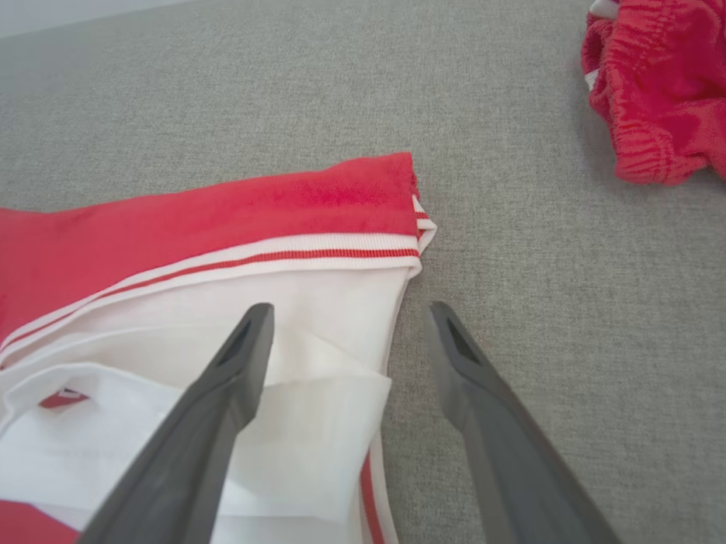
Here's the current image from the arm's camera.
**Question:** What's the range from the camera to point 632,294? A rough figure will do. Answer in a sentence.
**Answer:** Point 632,294 has a depth from the camera of 13 centimeters.

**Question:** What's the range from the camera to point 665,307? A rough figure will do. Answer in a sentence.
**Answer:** Point 665,307 has a depth from the camera of 13 centimeters.

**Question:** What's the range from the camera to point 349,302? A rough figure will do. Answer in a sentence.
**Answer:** Point 349,302 has a depth from the camera of 13 centimeters.

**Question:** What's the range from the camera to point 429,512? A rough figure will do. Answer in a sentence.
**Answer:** Point 429,512 has a depth from the camera of 12 centimeters.

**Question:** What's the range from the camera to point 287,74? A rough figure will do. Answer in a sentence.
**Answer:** Point 287,74 has a depth from the camera of 21 centimeters.

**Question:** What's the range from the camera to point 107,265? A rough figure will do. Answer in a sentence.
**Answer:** Point 107,265 has a depth from the camera of 14 centimeters.

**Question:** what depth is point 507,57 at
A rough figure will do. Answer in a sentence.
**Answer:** The camera is separated from point 507,57 by 19 centimeters.

